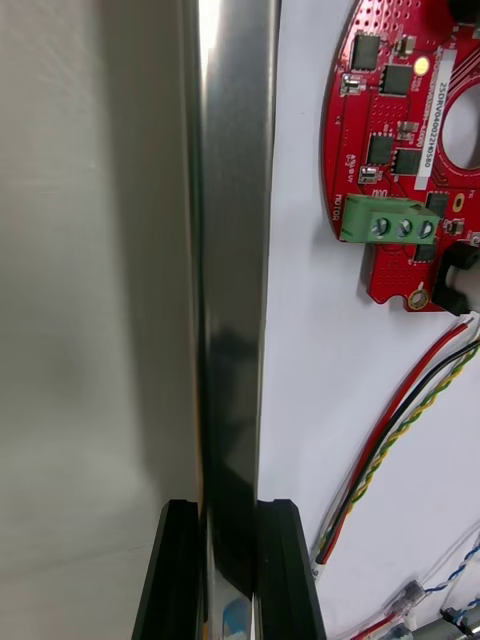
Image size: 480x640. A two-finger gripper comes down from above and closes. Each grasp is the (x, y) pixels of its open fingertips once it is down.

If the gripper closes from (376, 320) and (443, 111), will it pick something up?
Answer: Yes

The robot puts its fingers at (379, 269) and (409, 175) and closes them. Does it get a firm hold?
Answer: Yes

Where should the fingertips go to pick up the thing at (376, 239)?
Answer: [[383, 274], [400, 158]]

